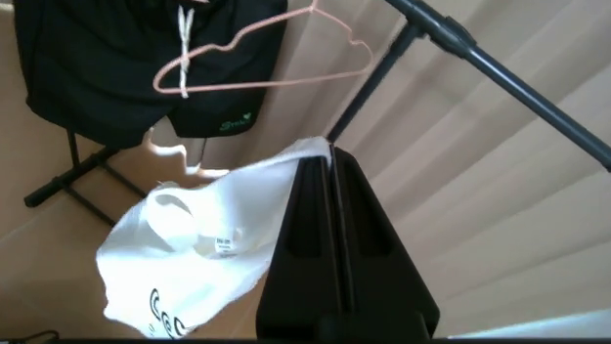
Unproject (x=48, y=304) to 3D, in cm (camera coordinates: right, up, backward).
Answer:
(-84.5, -43.5, -101.9)

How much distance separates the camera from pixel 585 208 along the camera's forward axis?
31.87 inches

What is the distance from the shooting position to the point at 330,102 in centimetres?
101.7

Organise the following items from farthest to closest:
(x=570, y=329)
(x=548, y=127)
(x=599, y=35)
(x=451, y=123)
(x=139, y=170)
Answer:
(x=139, y=170) → (x=570, y=329) → (x=451, y=123) → (x=548, y=127) → (x=599, y=35)

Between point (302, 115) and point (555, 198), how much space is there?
2.602 feet

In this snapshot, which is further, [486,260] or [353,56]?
[486,260]

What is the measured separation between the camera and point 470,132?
0.840 meters

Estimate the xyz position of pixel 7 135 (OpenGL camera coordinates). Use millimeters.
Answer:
(-1207, 149, -1255)

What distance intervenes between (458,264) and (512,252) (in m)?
0.198

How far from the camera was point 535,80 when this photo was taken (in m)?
0.703

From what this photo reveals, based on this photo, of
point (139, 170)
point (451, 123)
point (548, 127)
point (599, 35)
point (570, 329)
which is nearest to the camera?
point (599, 35)

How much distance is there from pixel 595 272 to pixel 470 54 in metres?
0.936

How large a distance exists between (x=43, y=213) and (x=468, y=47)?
1.438 metres

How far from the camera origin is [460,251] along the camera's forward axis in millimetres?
1103

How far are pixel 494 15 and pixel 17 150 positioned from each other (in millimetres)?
1673

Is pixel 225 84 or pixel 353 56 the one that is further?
pixel 353 56

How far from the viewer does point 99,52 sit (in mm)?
591

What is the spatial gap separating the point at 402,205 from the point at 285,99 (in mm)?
547

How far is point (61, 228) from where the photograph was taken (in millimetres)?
1154

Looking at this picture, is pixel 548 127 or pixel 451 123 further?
pixel 451 123

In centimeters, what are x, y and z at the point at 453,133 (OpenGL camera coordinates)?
(40.4, 10.5, -86.5)

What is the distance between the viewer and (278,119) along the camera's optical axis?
3.771 feet

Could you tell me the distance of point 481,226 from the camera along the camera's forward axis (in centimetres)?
99.7
